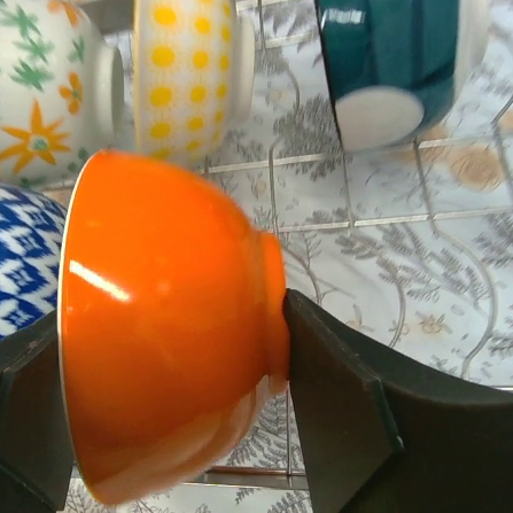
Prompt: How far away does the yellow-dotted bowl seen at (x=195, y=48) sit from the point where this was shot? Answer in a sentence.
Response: From the viewpoint of this photo, the yellow-dotted bowl seen at (x=195, y=48) is 19.3 cm away.

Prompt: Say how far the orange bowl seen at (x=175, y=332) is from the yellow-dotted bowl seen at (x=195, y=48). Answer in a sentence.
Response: Measured point to point, the orange bowl seen at (x=175, y=332) and the yellow-dotted bowl seen at (x=195, y=48) are 13.5 cm apart.

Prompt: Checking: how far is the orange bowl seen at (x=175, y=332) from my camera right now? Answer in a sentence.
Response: The z-distance from the camera to the orange bowl seen at (x=175, y=332) is 10.8 cm.

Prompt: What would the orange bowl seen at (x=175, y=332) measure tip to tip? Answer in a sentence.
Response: The true length of the orange bowl seen at (x=175, y=332), not its pixel size, is 9.0 cm.

